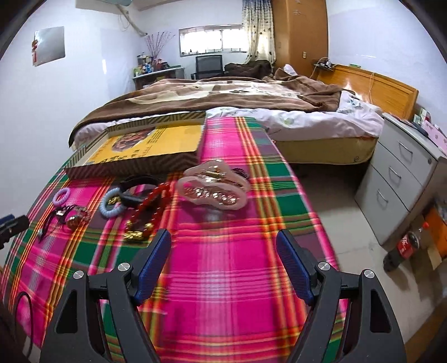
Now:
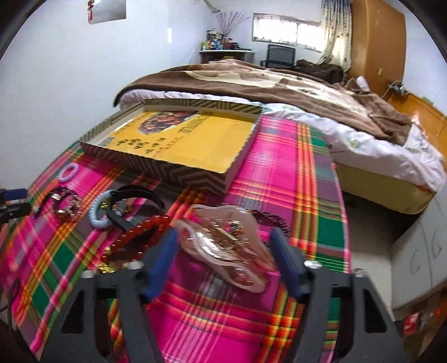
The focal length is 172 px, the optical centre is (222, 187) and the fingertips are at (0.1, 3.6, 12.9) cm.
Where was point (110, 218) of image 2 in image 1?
[124, 200]
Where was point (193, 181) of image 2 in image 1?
[175, 164]
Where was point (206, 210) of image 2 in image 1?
[195, 168]
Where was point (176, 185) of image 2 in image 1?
[162, 173]
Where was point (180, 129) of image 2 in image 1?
[148, 142]
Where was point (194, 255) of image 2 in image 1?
[196, 201]
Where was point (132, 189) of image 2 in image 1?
[134, 178]
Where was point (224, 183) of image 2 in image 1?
[197, 158]
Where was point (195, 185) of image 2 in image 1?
[176, 168]
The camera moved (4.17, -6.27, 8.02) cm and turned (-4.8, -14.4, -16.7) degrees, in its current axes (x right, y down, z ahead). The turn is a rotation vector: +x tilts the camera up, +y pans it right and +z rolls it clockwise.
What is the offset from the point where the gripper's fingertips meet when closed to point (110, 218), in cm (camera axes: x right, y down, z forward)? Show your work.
Match in image 1: (124, 200)
Lens distortion: too large to triangulate
Depth by eye ~ 14.7 cm
Right of the camera ~ -11.4 cm
Down from the camera ~ 3.2 cm
From the fingertips = (right, down, depth) - fingertips = (-11.4, 3.2, 14.7) - (0.1, 3.6, 12.9) = (-11.5, -0.4, 1.8) cm
Between the fingers? no
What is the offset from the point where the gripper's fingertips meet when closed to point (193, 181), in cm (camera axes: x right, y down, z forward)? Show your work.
Match in image 1: (175, 164)
Lens distortion: small
Corrected for the turn = (175, 164) rotated by (4.8, 14.4, 16.7) degrees = (229, 144)
Parallax in y = 144 - 181 = -37 px
Pixels from centre = 144 - 187 = -43 px
Depth = (focal length * move down - pixels from centre * move ahead) / parallax = (172 * (-6.27) - (-43) * 8.02) / (-37) = (-1078.44 - (-344.86)) / (-37) = -733.58 / (-37) = 19.8 cm
Right of the camera = (x - centre x) * depth / focal length = (193 - 222) * 19.8 / 172 = -3.3 cm
Down from the camera = (y - centre y) * depth / focal length = (181 - 187) * 19.8 / 172 = -0.7 cm
From the fingertips = (right, down, depth) - fingertips = (-3.3, -0.7, 19.8) - (0.1, 3.6, 12.9) = (-3.4, -4.3, 6.9) cm
Between the fingers? no
